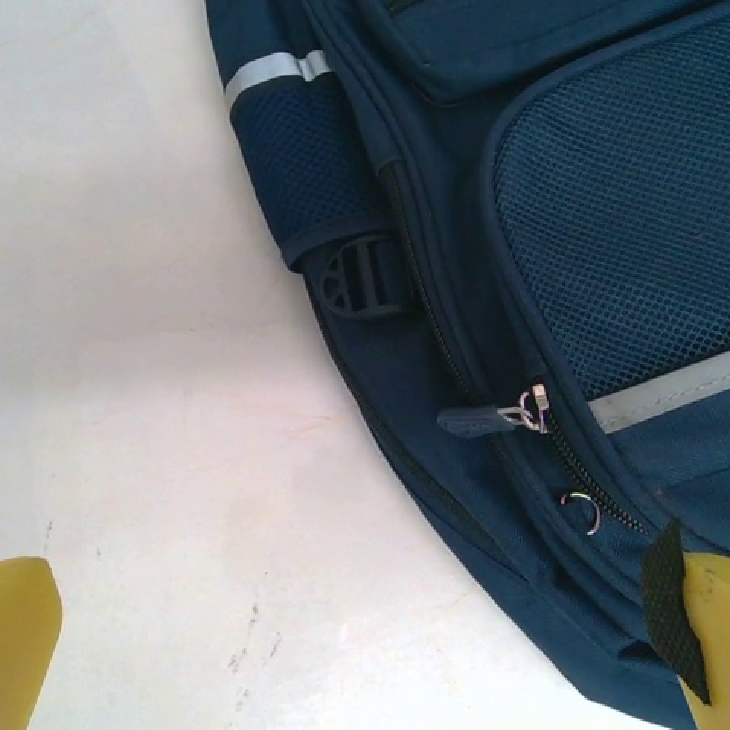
To center on the backpack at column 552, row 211, the arm must translate right.
The gripper's remaining advance to be level with the backpack is 0.113 meters.
I need to move sideways to line up with the black buckle, and the move is 0.003 meters to the right.
